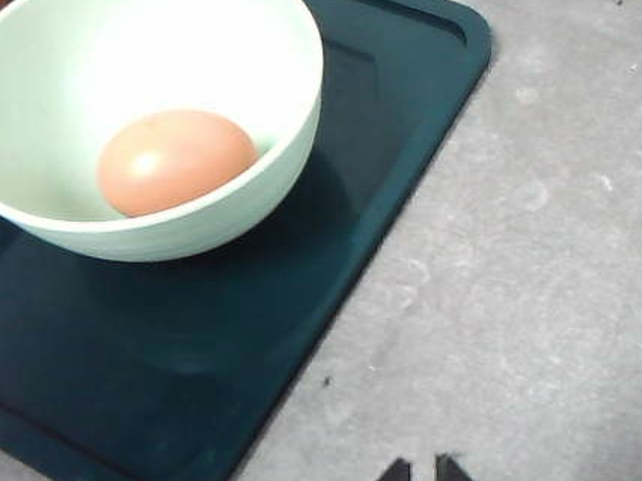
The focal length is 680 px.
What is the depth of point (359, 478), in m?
0.237
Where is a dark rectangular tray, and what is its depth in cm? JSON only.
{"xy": [154, 394], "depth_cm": 24.9}
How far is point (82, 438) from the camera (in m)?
0.242
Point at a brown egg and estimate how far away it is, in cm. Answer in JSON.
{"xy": [175, 160], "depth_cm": 25.3}
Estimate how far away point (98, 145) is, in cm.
28.3
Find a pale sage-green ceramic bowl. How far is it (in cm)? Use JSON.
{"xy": [139, 100], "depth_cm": 29.0}
